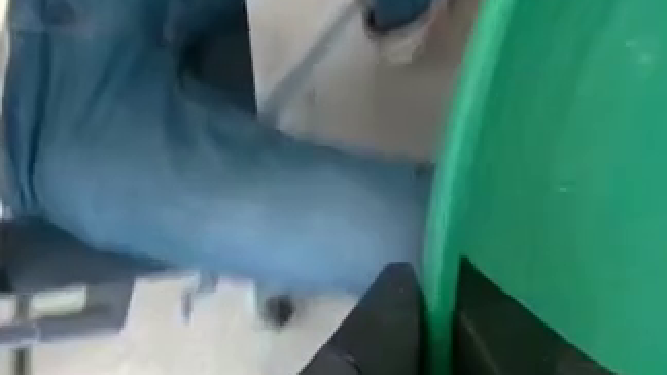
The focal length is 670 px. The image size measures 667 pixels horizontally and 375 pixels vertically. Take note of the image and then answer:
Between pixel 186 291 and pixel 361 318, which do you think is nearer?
pixel 361 318

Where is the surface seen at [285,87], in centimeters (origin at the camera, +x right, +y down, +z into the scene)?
(-9.0, -18.8, 125.1)

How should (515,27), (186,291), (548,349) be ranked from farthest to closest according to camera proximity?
1. (186,291)
2. (515,27)
3. (548,349)

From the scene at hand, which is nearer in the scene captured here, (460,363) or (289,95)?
(460,363)

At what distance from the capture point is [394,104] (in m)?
1.12

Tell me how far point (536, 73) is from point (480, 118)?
0.02 m

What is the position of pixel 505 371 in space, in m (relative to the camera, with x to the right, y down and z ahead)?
(0.017, 0.019, 0.067)

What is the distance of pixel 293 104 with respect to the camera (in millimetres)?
1241

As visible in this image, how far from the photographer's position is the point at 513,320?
0.264ft

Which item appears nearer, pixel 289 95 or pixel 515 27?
pixel 515 27

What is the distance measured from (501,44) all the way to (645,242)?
0.06m

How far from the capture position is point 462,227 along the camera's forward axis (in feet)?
0.31

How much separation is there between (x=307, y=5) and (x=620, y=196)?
45.50 inches

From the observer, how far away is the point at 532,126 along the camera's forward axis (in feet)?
0.37

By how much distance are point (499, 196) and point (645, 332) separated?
4.3 centimetres

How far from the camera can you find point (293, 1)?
4.059 feet

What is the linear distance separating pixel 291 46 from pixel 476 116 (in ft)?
3.88

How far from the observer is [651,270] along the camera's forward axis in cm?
12.3

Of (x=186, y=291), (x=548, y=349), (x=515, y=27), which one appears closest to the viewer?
(x=548, y=349)

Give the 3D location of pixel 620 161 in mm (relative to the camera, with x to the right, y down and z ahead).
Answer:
(52, -5, 119)

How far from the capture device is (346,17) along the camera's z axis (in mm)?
1178

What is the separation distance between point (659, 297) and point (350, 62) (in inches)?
42.38

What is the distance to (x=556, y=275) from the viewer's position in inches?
4.64
